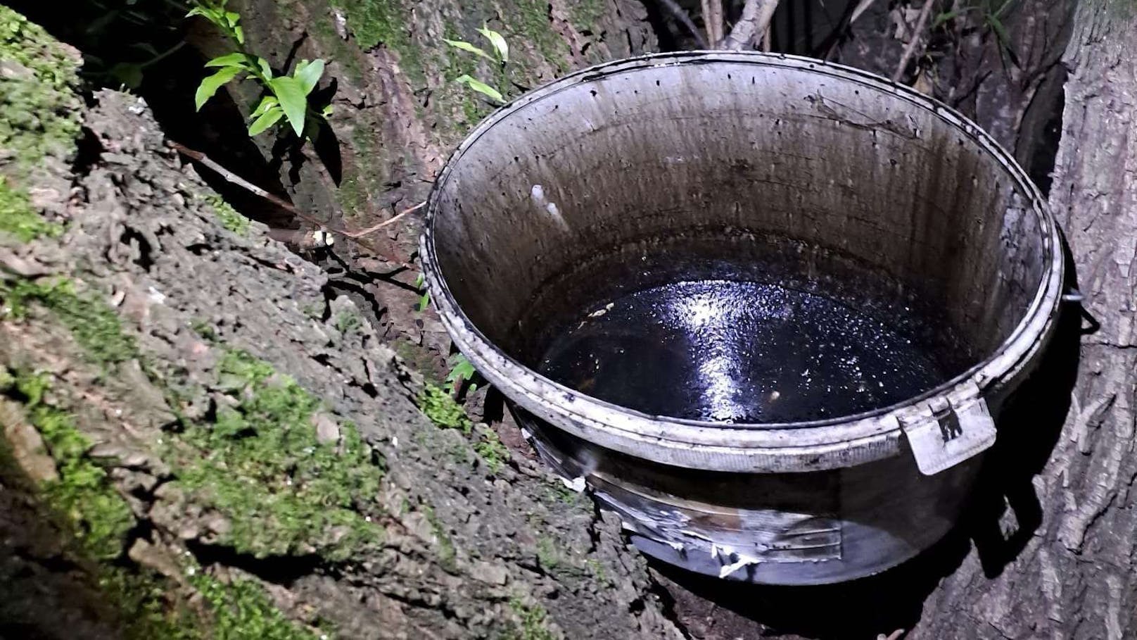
(1) Measure the bucket rim at 743,437 to the metal lug on bucket at 948,431, straight line.
Solution: about 8.1 cm
(2) What is the length of the bucket rim at 743,437 at its widest or tallest, whichever is longer?
Solution: about 24.6 cm
(3) From the camera, how far is the bucket rim at 743,437?
Solution: about 41.7 cm
